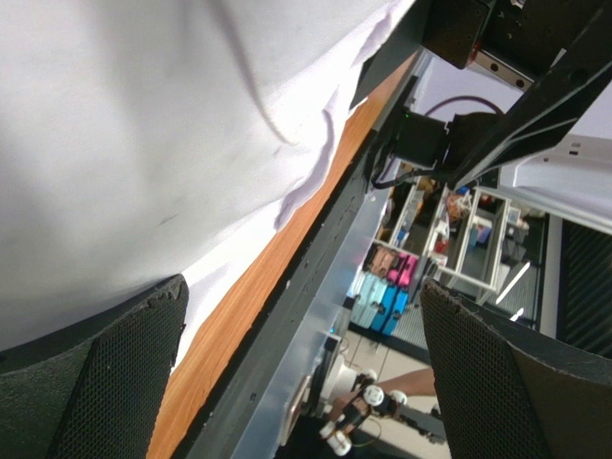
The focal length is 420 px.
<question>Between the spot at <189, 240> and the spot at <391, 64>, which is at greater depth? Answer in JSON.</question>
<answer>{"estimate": "spot at <391, 64>"}</answer>
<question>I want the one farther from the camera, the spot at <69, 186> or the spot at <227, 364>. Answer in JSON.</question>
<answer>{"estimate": "spot at <227, 364>"}</answer>
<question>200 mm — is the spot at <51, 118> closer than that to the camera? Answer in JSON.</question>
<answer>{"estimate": true}</answer>
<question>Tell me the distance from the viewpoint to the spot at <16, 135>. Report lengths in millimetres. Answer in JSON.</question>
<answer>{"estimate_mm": 74}</answer>
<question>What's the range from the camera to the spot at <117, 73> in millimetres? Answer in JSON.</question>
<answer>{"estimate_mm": 90}</answer>
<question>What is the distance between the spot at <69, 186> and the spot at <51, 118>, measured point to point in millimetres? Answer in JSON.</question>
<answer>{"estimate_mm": 16}</answer>
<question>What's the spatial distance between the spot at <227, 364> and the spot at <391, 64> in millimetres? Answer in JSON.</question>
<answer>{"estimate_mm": 233}</answer>
